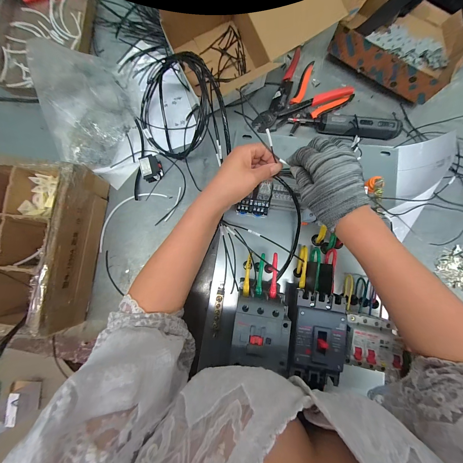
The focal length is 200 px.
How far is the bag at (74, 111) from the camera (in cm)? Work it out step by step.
Edges: (50, 40), (93, 169)
True span across the view ≈ 25.4 cm
Apparent span = √((93 − 50)² + (169 − 40)²) = 136 px
Depth = focal length × true span / apparent span = 200 × 25.4 / 136 = 37.4 cm
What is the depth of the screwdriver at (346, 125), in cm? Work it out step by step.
Edges: (290, 120), (401, 130)
True span across the view ≈ 22.3 cm
Apparent span = √((401 − 290)² + (130 − 120)²) = 111 px
Depth = focal length × true span / apparent span = 200 × 22.3 / 111 = 40.2 cm
